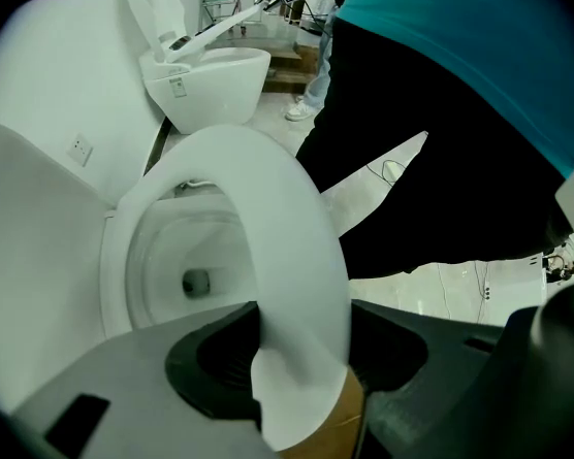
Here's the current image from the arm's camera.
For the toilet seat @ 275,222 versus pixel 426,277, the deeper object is pixel 426,277.
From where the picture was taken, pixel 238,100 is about 673 mm away.
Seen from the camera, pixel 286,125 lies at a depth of 879 mm.
